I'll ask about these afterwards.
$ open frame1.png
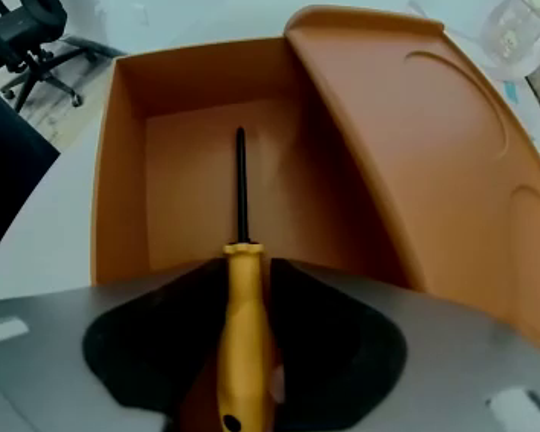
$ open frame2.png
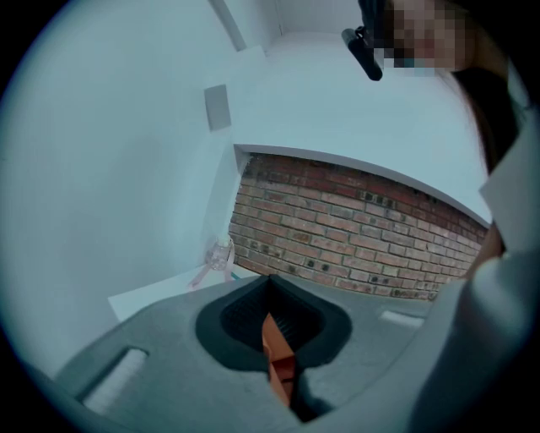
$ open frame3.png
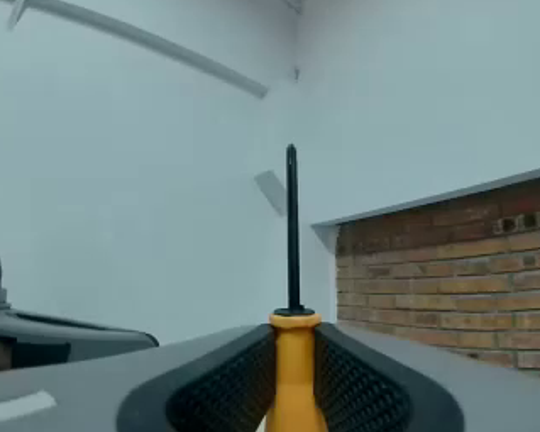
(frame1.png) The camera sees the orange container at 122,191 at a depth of 10cm.
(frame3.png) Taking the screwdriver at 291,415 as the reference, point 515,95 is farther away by 38cm.
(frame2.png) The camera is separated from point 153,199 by 40cm.
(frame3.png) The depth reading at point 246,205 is 113cm.
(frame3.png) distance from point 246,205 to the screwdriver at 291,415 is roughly 105cm
